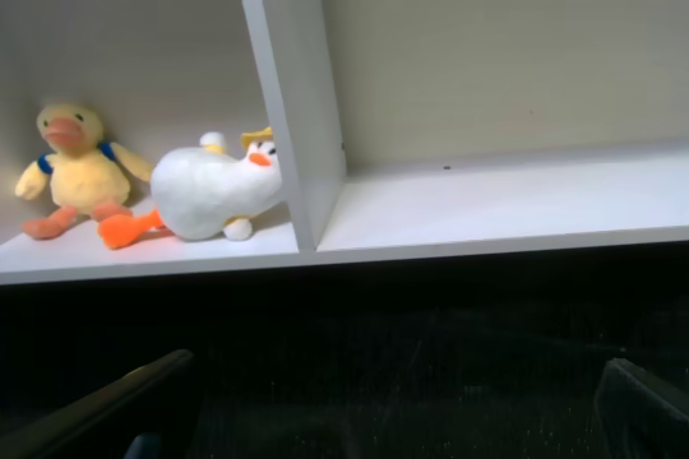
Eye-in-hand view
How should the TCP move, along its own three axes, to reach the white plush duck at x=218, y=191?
You'd move 147 millimetres left, 53 millimetres down and 229 millimetres forward.

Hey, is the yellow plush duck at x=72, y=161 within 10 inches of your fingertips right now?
No.

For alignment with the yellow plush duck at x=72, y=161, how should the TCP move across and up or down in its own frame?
You'd move 322 millimetres left and 54 millimetres down.

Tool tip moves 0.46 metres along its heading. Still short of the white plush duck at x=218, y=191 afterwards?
No.

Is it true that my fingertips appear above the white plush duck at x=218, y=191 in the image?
No.

